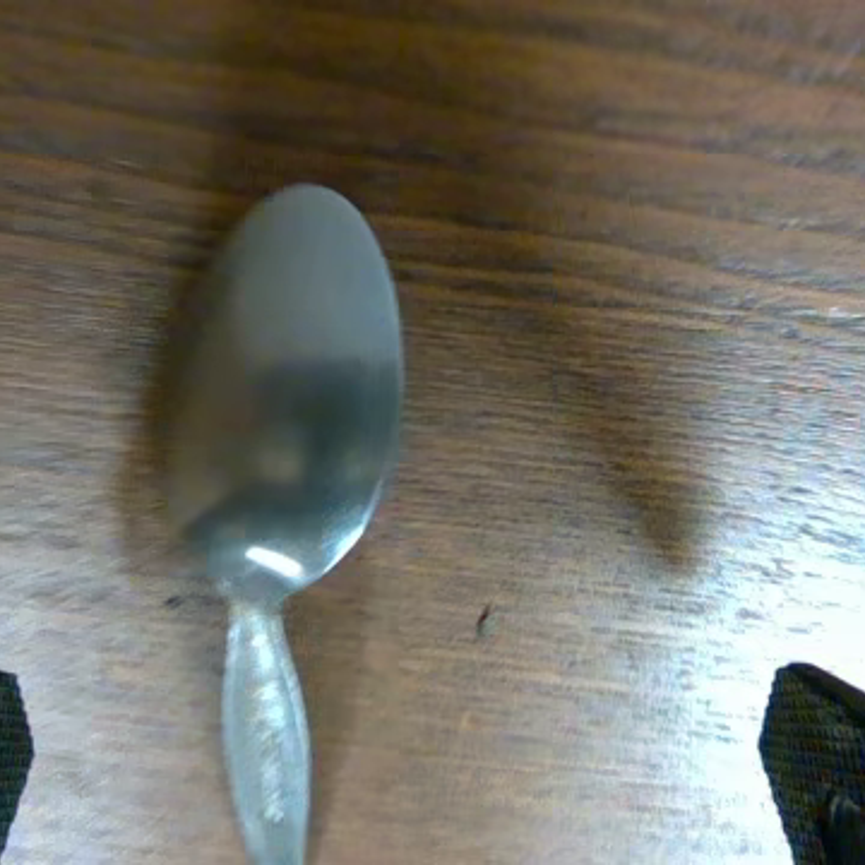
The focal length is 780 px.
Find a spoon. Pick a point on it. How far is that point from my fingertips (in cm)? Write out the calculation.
Where the fingertips would meet: at (393, 711), depth ≈ 9.5 cm
Spoon: at (284, 412), depth ≈ 9.0 cm
Forward = object depth - fingertip depth = 9.0 - 9.5 = -0.5 cm
Right of the fingertips ≈ -1.3 cm
Down from the fingertips ≈ -3.6 cm
Distance = √(forward² + right² + down²) = √((-0.5)² + (-1.3)² + (-3.6)²) = 3.9 cm
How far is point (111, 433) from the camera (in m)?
0.099
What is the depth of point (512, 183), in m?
0.084
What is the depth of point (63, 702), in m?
0.119
